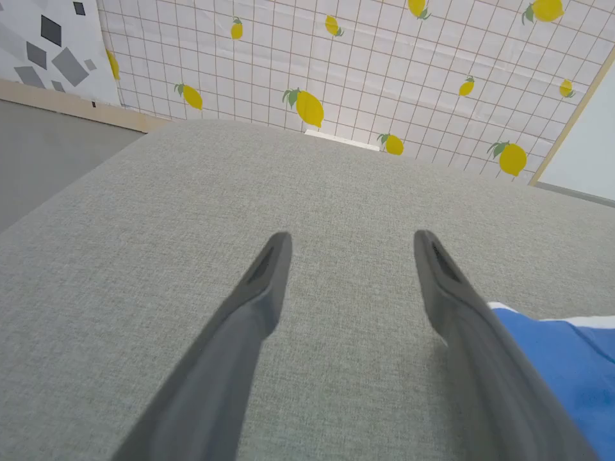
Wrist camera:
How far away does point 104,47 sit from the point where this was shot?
88.1 cm
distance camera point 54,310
19.1 cm
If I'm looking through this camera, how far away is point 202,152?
34.6 cm
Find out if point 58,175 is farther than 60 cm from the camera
Yes
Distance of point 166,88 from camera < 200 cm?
Yes
